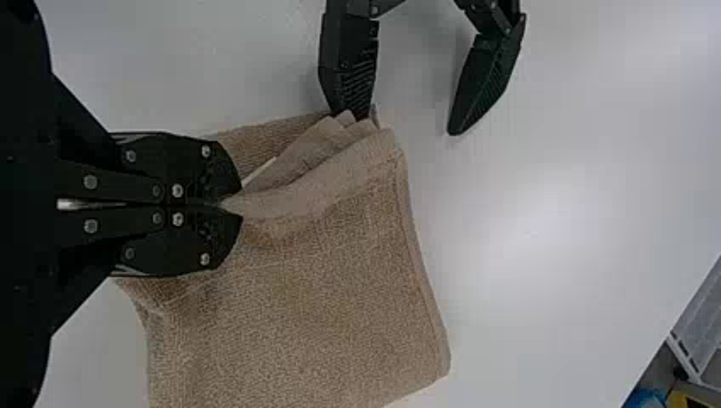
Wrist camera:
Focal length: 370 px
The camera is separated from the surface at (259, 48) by 24.2 cm.
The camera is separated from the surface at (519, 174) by 32.3 cm.
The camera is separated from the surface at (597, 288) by 36.0 cm.
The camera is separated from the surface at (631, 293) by 37.8 cm.
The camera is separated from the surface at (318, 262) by 23.0 cm.
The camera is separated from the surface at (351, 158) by 22.6 cm.
